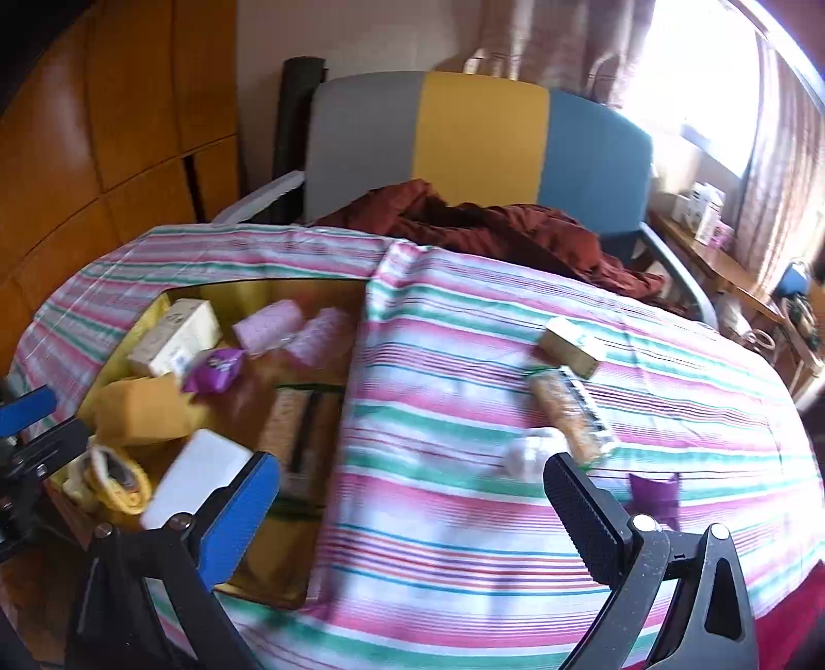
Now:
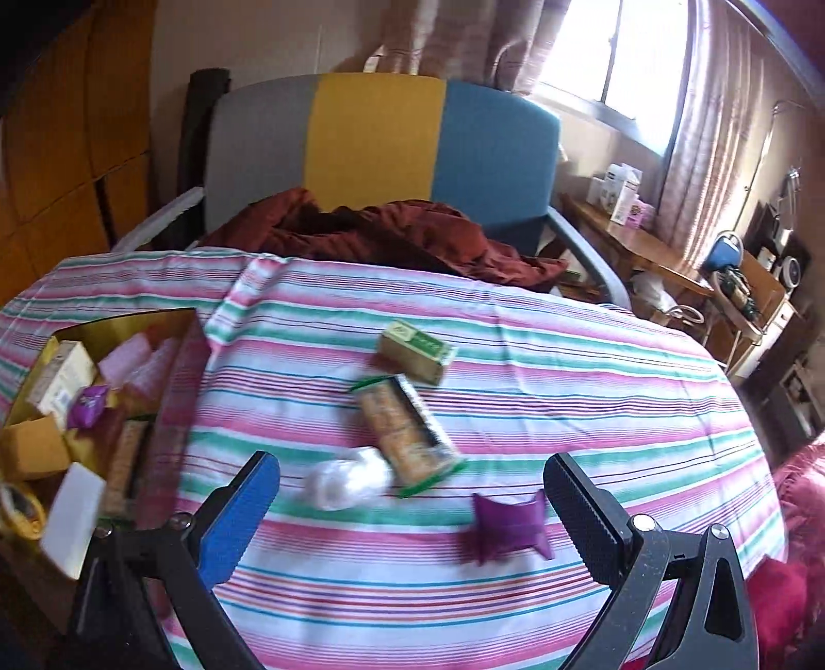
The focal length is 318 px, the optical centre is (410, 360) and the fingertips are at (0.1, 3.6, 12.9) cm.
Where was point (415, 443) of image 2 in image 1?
[586, 427]
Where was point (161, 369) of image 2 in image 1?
[325, 338]
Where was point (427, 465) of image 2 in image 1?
[596, 447]
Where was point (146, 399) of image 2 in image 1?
[305, 368]
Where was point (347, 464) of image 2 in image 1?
[543, 440]
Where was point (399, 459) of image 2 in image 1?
[574, 441]
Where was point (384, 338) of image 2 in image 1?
[549, 332]
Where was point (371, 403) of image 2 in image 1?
[545, 389]
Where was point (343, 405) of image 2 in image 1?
[516, 389]
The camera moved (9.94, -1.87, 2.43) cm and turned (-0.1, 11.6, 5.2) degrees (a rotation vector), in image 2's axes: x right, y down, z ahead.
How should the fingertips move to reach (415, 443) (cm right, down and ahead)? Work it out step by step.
Same point in image 1: (586, 427)
Lens distortion: too large to triangulate
Estimated depth ≈ 23.7 cm
Right of the camera = (x - centre x) · depth / focal length = (415 - 410) · 23.7 / 318 = 0.4 cm
Down from the camera = (y - centre y) · depth / focal length = (443 - 360) · 23.7 / 318 = 6.2 cm
From the fingertips = (right, down, depth) - fingertips = (0.4, 6.2, 23.7) - (0.1, 3.6, 12.9) = (0.3, 2.6, 10.8) cm
Would closing now pinch that exact spot? no
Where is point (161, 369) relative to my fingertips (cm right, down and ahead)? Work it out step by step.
Same point in image 1: (325, 338)
Lens distortion: too large to triangulate
Estimated depth ≈ 22.4 cm
Right of the camera ≈ -22.8 cm
Down from the camera ≈ 0.8 cm
From the fingertips = (right, down, depth) - fingertips = (-22.8, 0.8, 22.4) - (0.1, 3.6, 12.9) = (-22.9, -2.8, 9.5) cm
Would closing now pinch that exact spot? no
